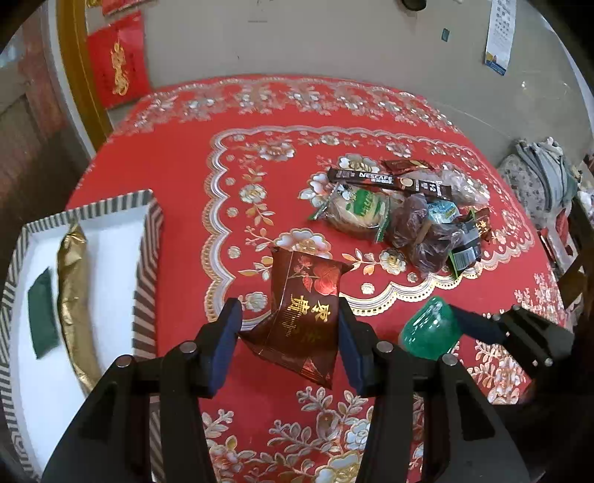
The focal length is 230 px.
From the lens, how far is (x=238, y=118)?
326 millimetres

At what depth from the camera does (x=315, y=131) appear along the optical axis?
12.43 inches

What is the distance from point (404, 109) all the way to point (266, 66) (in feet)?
1.211

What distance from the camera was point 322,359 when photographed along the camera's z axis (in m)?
0.097

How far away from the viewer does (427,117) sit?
436mm

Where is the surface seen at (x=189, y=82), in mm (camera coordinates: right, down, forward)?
(-251, -419, 447)

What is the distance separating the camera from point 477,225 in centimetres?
20.7

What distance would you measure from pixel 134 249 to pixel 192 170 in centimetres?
11.8

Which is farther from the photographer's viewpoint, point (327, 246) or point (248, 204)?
point (248, 204)

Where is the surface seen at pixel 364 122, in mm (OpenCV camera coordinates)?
(143, -218, 354)

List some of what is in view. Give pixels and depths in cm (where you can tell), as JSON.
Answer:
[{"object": "dark red packet", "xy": [304, 308], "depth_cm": 10.2}, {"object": "Nescafe stick", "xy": [386, 182], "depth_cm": 22.8}, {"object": "tub", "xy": [429, 331], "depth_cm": 12.6}, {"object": "dark green packet", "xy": [43, 316]}, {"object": "gold packet", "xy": [72, 297]}, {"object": "striped box", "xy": [145, 238], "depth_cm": 15.5}]

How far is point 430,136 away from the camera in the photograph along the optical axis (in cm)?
36.9

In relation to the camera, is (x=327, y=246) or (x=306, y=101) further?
(x=306, y=101)

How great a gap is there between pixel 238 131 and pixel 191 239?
0.190m

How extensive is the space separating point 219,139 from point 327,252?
0.218m

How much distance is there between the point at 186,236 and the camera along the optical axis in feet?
0.658

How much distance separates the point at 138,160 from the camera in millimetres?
262

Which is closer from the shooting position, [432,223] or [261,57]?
[432,223]
